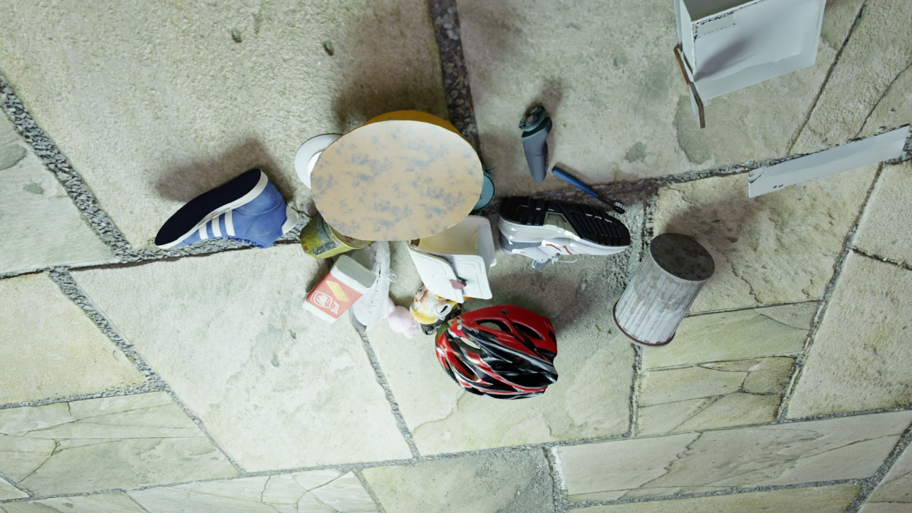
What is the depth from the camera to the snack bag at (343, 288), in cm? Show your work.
Edges: (362, 264), (318, 317)
True span parallel to the image plane: about 12.8 cm
Span in the image = sqrt((362 - 318)^2 + (317 - 264)^2) = 69 px
Focal length: about 650 px
Distance from the camera = focal length * true span / span in the image = 650 * 12.8 / 69 = 120.6 cm
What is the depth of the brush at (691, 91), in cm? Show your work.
Edges: (676, 44), (705, 127)
True span parallel to the image plane: about 12.1 cm
Span in the image = sqrt((705 - 676)^2 + (127 - 44)^2) = 88 px
Distance from the camera = focal length * true span / span in the image = 650 * 12.1 / 88 = 89.4 cm
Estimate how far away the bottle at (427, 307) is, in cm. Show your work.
Edges: (414, 293), (447, 314)
True span parallel to the image plane: about 7.6 cm
Span in the image = sqrt((447 - 414)^2 + (314 - 293)^2) = 39 px
Distance from the camera = focal length * true span / span in the image = 650 * 7.6 / 39 = 126.7 cm
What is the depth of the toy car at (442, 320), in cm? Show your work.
Edges: (422, 331), (463, 307)
True span parallel to the image plane: about 9.9 cm
Span in the image = sqrt((463 - 422)^2 + (331 - 307)^2) = 48 px
Distance from the camera = focal length * true span / span in the image = 650 * 9.9 / 48 = 134.1 cm
